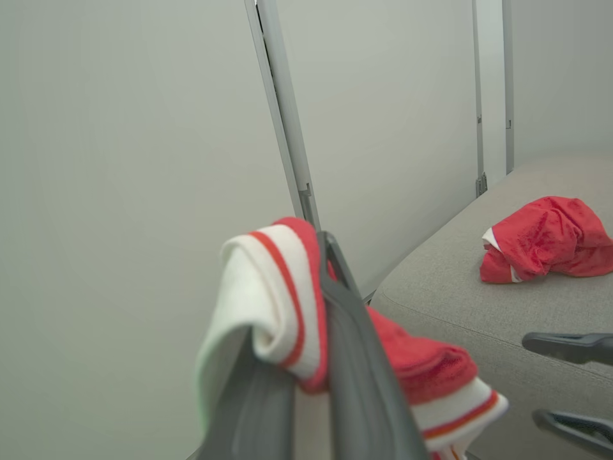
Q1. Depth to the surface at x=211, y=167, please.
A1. About 0.609 m.

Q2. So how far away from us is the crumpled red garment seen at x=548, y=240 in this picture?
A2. Close to 0.433 m.

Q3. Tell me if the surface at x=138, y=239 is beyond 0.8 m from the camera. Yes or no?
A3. no

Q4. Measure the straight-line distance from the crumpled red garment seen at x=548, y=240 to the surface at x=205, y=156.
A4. Around 0.588 m, point to point.

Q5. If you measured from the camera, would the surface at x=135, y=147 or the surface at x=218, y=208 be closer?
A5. It's the surface at x=135, y=147.

